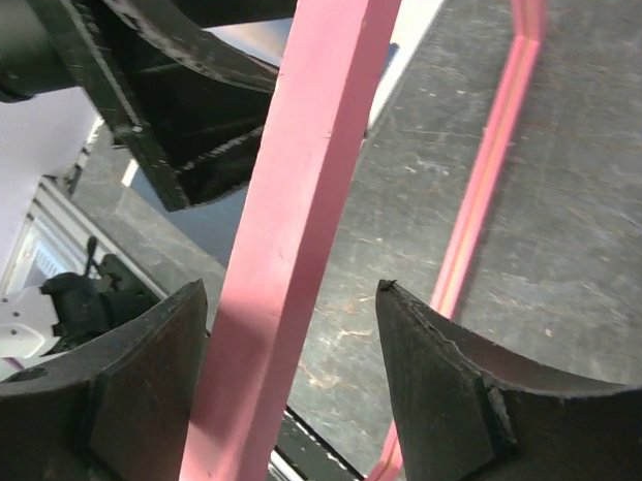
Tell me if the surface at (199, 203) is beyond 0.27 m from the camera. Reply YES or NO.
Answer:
NO
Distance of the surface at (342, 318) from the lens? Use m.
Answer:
0.470
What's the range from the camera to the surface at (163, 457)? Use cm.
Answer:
10.2
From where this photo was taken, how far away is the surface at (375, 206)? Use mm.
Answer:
458
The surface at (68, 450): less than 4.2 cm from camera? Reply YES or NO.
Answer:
NO
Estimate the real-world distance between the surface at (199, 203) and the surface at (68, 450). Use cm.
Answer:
12.2
